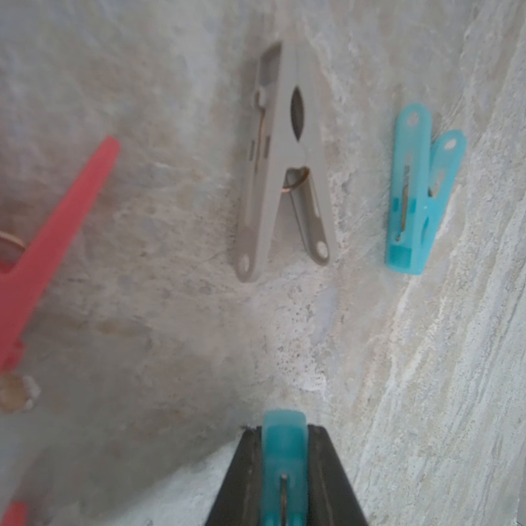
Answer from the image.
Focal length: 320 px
From the camera's view, would pushing the grey clothespin at [285, 157] on its left side make it slide toward the teal clothespin at [427, 163]?
Yes.
Cutting a strip off one side of this photo to lose the grey clothespin at [285, 157] but keep the teal clothespin at [427, 163], which side should I cut, right or left?
Left.
